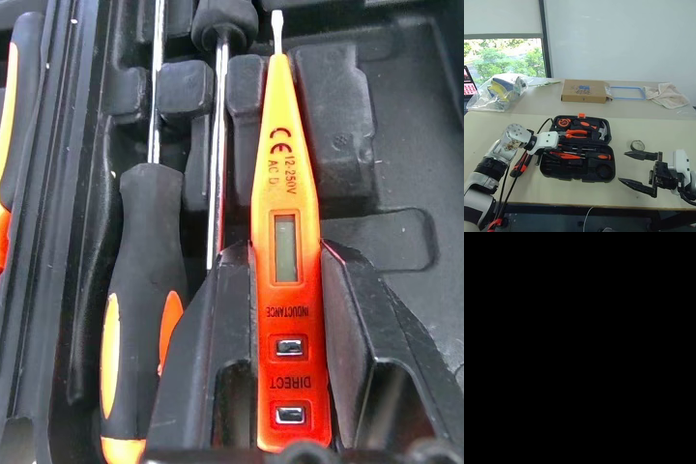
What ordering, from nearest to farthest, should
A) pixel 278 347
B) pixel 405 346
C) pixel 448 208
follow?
pixel 405 346, pixel 278 347, pixel 448 208

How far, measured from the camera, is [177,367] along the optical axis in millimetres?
60

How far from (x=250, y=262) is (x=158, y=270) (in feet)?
0.104

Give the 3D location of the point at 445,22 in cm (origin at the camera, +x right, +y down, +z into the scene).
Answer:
(6.9, -6.9, 12.0)

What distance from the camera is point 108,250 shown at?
115 millimetres

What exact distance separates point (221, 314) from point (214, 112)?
0.074 m

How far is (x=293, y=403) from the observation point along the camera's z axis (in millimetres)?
87

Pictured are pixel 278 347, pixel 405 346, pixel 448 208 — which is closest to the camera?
pixel 405 346

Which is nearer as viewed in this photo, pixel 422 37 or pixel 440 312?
pixel 440 312

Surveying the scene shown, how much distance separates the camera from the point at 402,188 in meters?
0.115

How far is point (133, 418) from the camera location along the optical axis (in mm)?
93

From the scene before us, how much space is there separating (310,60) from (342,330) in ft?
0.271

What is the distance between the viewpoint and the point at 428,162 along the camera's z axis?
0.378 feet

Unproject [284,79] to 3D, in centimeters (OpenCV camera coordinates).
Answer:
(1.5, -4.4, 11.0)

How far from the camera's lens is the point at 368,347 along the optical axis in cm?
6.0

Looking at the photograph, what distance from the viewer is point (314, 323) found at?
8.7 cm

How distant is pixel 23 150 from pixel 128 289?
59 millimetres

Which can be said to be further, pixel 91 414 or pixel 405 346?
pixel 91 414

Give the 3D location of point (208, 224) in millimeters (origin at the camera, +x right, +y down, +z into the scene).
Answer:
(-7, -2, 114)

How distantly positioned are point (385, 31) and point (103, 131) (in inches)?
4.01

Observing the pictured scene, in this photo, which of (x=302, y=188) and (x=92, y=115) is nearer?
(x=302, y=188)

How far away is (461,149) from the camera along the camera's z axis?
0.372 feet
